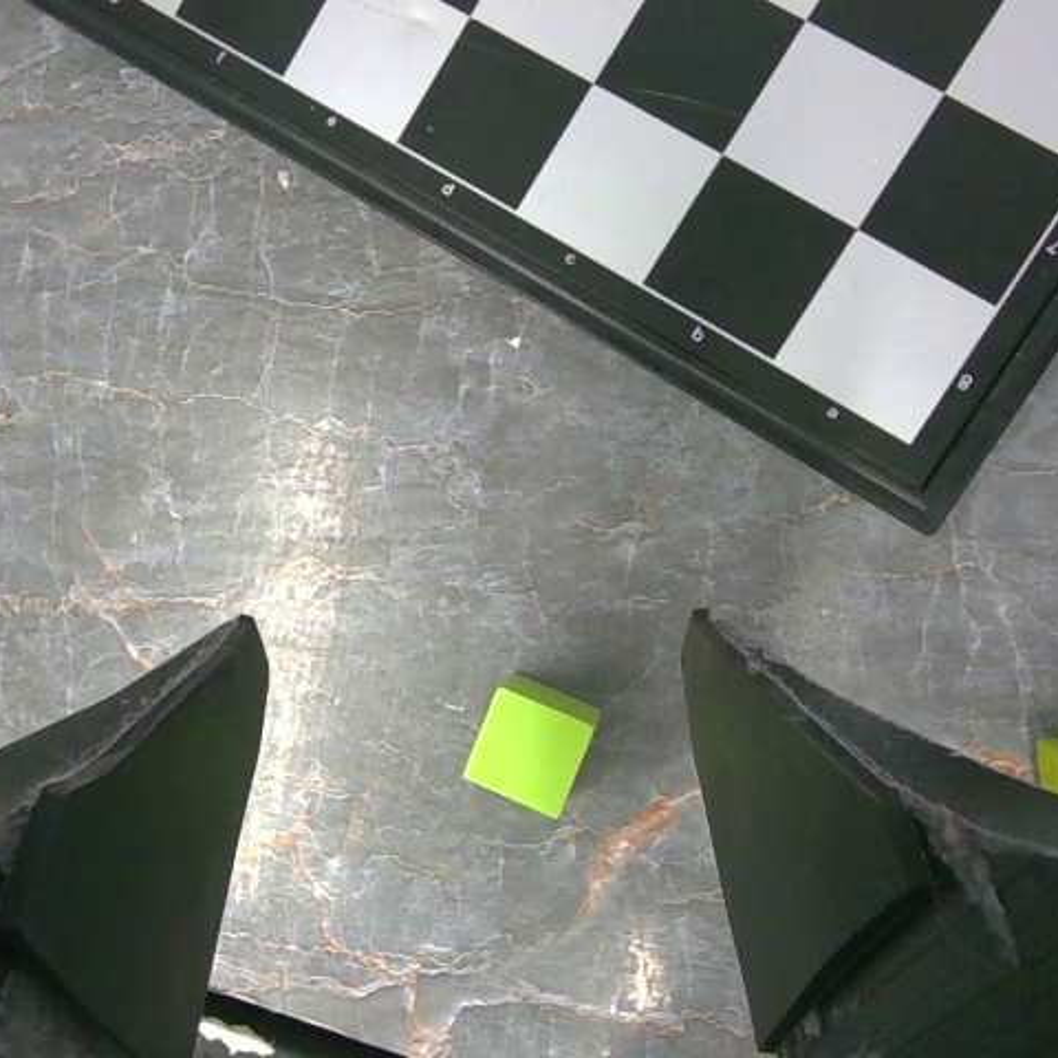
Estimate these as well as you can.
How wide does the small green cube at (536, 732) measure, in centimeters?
Around 2.4 centimeters
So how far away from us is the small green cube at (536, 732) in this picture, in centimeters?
Around 22.5 centimeters
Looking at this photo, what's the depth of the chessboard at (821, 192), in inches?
Around 8.6 inches
